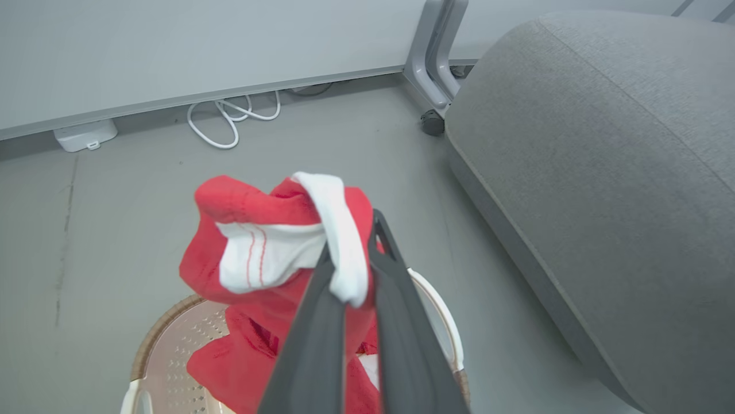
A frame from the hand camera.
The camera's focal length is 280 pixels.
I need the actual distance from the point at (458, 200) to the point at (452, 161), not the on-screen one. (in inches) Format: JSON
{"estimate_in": 3.7}

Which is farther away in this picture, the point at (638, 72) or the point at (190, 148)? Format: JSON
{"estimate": "point at (190, 148)"}

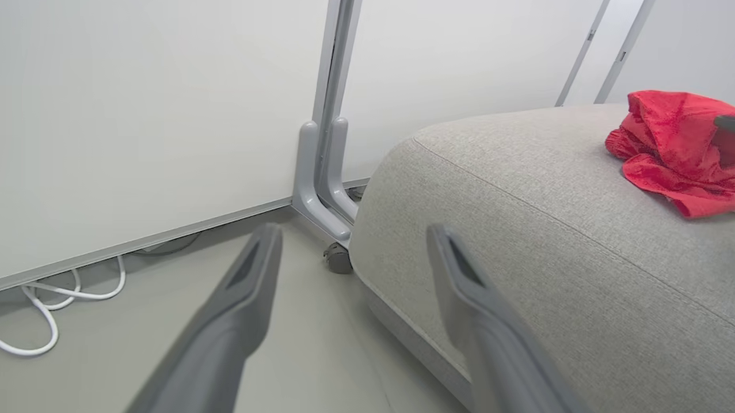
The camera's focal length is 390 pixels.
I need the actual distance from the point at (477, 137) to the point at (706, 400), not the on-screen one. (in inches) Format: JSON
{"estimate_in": 13.3}

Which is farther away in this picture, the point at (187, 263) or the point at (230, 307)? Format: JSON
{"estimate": "point at (187, 263)"}

